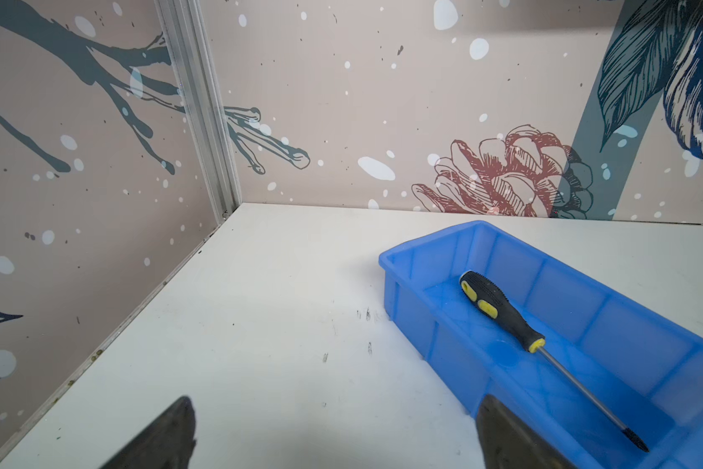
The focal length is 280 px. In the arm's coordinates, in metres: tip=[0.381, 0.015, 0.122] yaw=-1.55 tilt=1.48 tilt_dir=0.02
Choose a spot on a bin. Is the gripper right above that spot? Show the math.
Bin: at (411, 255)
Going straight down, the gripper lands: below the picture
Error right in the picture ≈ 0.073 m
Error up in the picture ≈ 0.168 m
Picture right, in the arm's axes = (cos(yaw), sin(yaw)) = (cos(-1.55), sin(-1.55)) = (0.021, -1.000)
Picture up, in the arm's axes = (-sin(yaw), cos(yaw)) = (1.000, 0.021)
Move = error right × picture right + error up × picture up = 0.073 × (0.021, -1.000) + 0.168 × (1.000, 0.021) = (0.170, -0.069) m
New position = tip + move = (0.381, 0.015) + (0.170, -0.069) = (0.551, -0.054) m
Length of the move = √(0.170² + (-0.069)²) = 0.183 m
Lined up (within 0.02 m)? 0.183 ≥ 0.02, so no
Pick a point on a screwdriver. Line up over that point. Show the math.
Screwdriver: at (503, 312)
Going straight down, the gripper lands: below the picture
Error right in the picture ≈ 0.147 m
Error up in the picture ≈ 0.126 m
Picture right, in the arm's axes = (cos(yaw), sin(yaw)) = (cos(-1.55), sin(-1.55)) = (0.021, -1.000)
Picture up, in the arm's axes = (-sin(yaw), cos(yaw)) = (1.000, 0.021)
Move = error right × picture right + error up × picture up = 0.147 × (0.021, -1.000) + 0.126 × (1.000, 0.021) = (0.129, -0.144) m
New position = tip + move = (0.381, 0.015) + (0.129, -0.144) = (0.510, -0.129) m
Length of the move = √(0.129² + (-0.144)²) = 0.193 m
Lined up before moving (within 0.02 m)? 0.193 ≥ 0.02, so no
